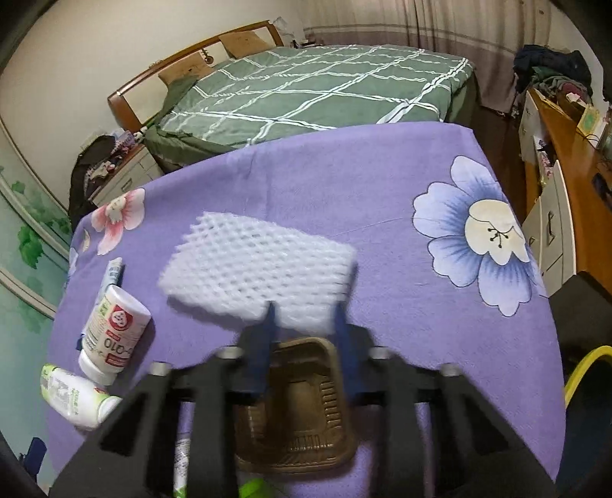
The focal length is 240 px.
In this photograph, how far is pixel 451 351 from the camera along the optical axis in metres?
0.109

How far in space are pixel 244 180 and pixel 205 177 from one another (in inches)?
2.02

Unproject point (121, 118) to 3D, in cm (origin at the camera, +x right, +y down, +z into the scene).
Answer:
(-148.1, -107.3, 124.9)

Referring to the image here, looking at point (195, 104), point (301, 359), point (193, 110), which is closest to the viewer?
point (301, 359)

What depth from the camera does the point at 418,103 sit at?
1.837 feet

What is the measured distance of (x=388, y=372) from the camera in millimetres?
67

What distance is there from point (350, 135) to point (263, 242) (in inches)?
5.35

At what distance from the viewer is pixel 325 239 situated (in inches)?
6.51

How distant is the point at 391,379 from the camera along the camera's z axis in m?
0.064

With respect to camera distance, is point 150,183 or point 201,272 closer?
point 201,272

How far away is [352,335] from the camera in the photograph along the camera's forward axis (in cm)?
9.0

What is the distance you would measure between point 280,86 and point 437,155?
109.6cm

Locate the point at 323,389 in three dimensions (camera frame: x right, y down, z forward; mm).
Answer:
(11, 78, 116)

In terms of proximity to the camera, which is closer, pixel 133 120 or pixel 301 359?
pixel 301 359

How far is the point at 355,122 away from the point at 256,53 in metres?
1.944

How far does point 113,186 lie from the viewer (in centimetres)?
123.1

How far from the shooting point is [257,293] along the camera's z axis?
14.7 cm
